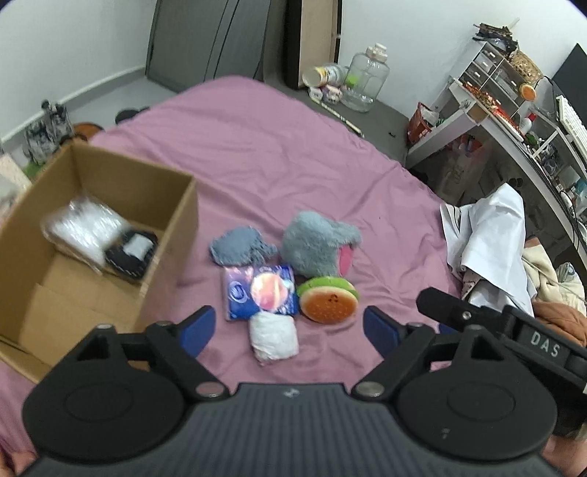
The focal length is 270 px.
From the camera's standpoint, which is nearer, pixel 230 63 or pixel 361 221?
pixel 361 221

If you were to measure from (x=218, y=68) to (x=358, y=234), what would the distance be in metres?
1.189

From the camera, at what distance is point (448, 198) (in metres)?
0.838

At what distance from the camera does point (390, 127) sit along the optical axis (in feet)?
2.495

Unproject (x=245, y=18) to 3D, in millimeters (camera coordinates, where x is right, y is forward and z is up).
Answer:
(-185, 837, 946)

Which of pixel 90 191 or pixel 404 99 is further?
pixel 404 99

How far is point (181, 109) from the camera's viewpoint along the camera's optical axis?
40.2cm

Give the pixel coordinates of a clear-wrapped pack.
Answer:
(83, 229)

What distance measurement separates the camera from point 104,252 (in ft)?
0.723

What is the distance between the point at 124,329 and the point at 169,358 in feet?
0.623

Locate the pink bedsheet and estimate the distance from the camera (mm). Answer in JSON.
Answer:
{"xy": [279, 154], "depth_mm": 420}

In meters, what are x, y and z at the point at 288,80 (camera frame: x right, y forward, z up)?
(-0.006, 0.662, 0.455)

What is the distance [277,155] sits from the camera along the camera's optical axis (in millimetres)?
417

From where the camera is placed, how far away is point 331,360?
264 mm

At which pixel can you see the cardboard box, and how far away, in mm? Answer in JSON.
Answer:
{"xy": [172, 235], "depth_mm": 190}

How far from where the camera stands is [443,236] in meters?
0.454

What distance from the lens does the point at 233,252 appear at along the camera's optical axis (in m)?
0.277

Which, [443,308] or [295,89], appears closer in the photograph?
[443,308]

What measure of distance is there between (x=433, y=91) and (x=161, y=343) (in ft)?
3.517

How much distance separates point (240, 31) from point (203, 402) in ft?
4.194
